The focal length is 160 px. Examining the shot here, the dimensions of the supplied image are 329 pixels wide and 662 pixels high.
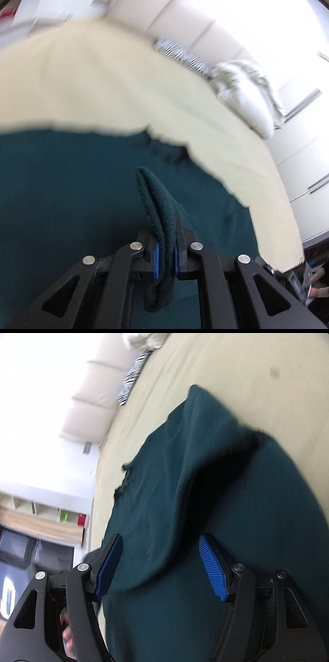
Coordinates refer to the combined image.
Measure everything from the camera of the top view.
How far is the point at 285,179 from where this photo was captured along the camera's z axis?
4.953 feet

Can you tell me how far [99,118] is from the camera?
0.318 meters

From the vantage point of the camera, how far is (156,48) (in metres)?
1.056

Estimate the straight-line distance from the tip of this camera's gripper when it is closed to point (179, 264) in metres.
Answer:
0.063

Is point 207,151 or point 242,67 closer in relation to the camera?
point 207,151

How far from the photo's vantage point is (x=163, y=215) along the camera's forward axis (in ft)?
0.317

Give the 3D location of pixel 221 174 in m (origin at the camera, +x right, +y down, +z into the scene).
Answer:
(0.182, 0.028, 0.475)

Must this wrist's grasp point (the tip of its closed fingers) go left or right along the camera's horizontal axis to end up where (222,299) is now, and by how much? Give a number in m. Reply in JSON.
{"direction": "right", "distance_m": 0.023}

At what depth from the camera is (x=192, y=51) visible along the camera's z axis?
1.277 m

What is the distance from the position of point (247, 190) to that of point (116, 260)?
0.577 m

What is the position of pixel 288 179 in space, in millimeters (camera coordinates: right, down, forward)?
(1518, 147, 1482)

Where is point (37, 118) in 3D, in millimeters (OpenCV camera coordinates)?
(-245, -96, 221)

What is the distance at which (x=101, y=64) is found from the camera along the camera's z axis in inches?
18.24

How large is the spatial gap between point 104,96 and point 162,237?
1.302 ft

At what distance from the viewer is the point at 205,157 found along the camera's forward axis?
47.3 cm

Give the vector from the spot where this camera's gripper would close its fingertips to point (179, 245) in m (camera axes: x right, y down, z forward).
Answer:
(0.009, 0.001, -0.050)

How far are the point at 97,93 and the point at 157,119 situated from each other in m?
0.187

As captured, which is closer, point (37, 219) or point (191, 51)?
point (37, 219)

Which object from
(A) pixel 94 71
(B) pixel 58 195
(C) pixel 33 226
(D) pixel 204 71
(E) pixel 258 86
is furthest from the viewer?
(D) pixel 204 71

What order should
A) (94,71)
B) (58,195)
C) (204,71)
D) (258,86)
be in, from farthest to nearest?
(204,71)
(258,86)
(94,71)
(58,195)

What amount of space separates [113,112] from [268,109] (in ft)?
4.142

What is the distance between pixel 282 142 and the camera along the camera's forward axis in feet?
5.293

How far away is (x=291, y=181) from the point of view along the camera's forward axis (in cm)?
144.4

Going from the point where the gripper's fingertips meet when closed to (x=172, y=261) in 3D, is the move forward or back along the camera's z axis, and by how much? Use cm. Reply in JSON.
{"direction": "back", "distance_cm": 4.7}

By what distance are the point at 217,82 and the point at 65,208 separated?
1331 millimetres

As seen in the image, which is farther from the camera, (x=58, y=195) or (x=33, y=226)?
(x=58, y=195)

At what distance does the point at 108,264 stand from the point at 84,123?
29.3 cm
